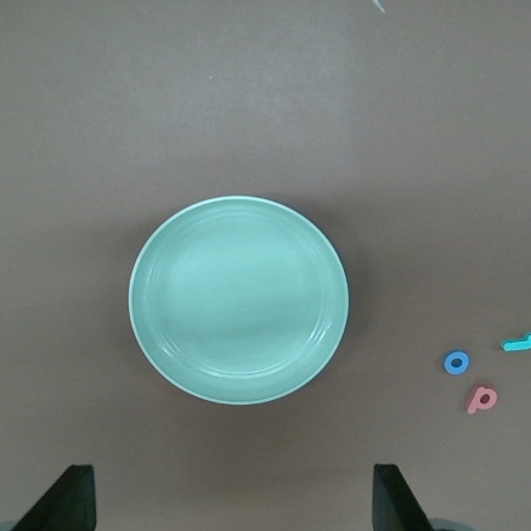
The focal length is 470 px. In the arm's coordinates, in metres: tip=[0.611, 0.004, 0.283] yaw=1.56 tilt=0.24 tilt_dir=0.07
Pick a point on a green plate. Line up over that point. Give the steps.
Green plate: pixel (238, 286)
Spot straight below the gripper: (247, 264)
Gap right in the image ~ -0.009 m
Gap up in the image ~ -0.021 m
Image right, in the arm's axes = (cos(yaw), sin(yaw)) = (cos(1.56), sin(1.56)) = (0.011, 1.000)
Image up, in the arm's axes = (-sin(yaw), cos(yaw)) = (-1.000, 0.011)
Move = gap right * image right + gap up * image up = -0.009 * (0.011, 1.000) + (-0.021) * (-1.000, 0.011) = (0.021, -0.009) m
Target = tip + move = (0.611, 0.004) + (0.021, -0.009) = (0.632, -0.005) m
Length of the move = sqrt(0.021**2 + (-0.009)**2) = 0.023 m
Already lined up (within 0.02 m)? 0.023 >= 0.02, so no
